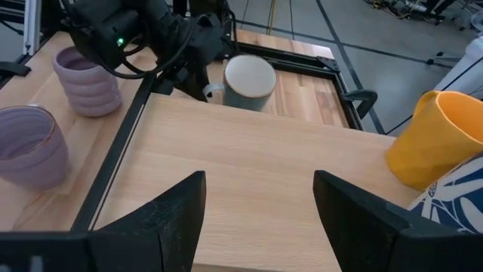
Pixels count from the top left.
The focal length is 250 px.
Say whether the blue-patterned white mug at [448, 203] is less than 5.3 inches from the pincer tips.
Nope
Does reaching the ribbed purple mug at [34, 153] mean moving the hand left or right?
left
Along the tool's pointing axis, how far past the tip is the ribbed purple mug at [34, 153] (inches)? Number only.
6.8
